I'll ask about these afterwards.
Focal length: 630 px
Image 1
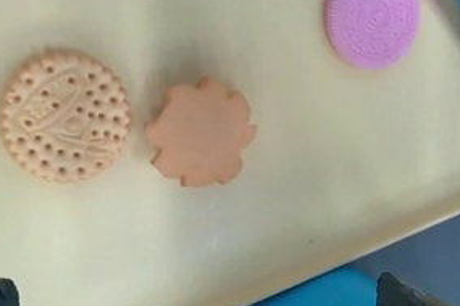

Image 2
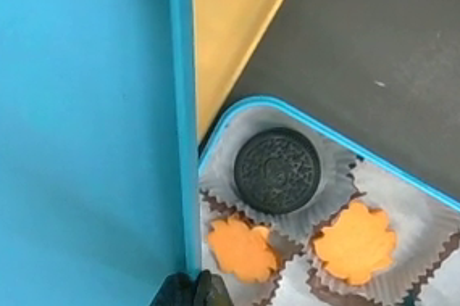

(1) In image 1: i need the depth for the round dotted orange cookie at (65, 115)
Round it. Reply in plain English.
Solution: Approximately 23cm.
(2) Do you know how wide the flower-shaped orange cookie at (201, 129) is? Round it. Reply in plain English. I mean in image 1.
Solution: I'd put it at 4cm.
